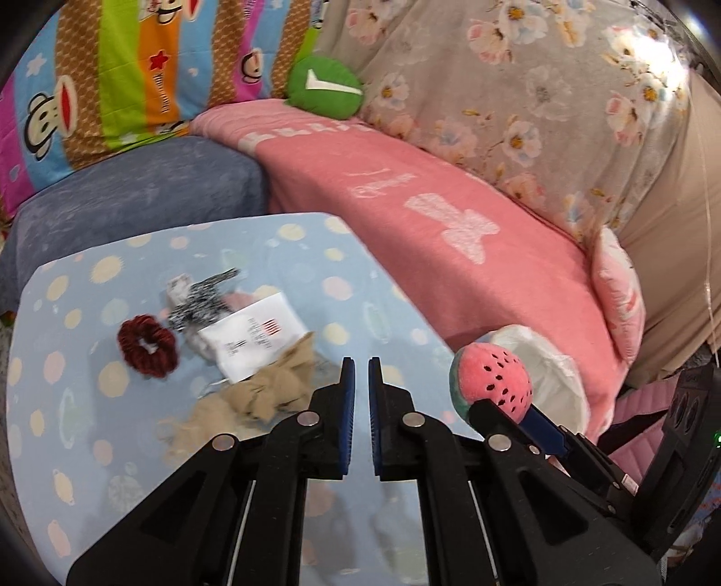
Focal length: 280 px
Guess how far the green check-mark cushion at column 325, row 88 is from the lens. (Unit: inches) Format: JSON
=> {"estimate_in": 37.3}
At what distance from the camera does the dark red scrunchie at column 147, row 345 appear? (Unit: inches) Format: JSON
=> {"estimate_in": 9.7}
Depth reading at the point at column 414, row 259? (Unit: inches) Format: JSON
=> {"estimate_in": 21.4}
What's the camera's distance to the beige cloth at column 271, row 392? (Unit: inches) Format: JSON
=> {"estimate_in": 9.3}
I'd like to know which is nearer the camera: the blue cushion at column 135, row 203 or the point at column 331, row 378. Format: JSON
=> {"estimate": "point at column 331, row 378"}
Depth estimate for the pink blanket at column 451, row 235, please. (Unit: inches) Format: JSON
=> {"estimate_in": 21.9}
I'm wondering how far the point at column 132, row 230 is from the white paper packet at column 257, row 338. (Unit: inches) Format: JSON
=> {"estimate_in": 16.7}
